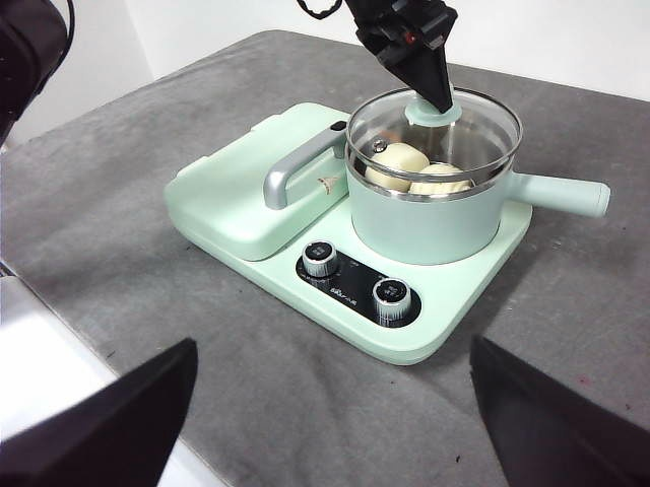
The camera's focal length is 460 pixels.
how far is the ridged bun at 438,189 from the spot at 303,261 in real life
The distance of the spot at 303,261 from the ridged bun at 438,189 is about 14.9cm.

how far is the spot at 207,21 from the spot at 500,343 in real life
The distance of the spot at 500,343 from the spot at 207,21 is about 120.8cm.

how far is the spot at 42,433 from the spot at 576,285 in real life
The distance of the spot at 576,285 from the spot at 42,433 is about 49.1cm.

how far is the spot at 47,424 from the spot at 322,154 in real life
The distance of the spot at 322,154 from the spot at 47,424 is about 43.7cm.

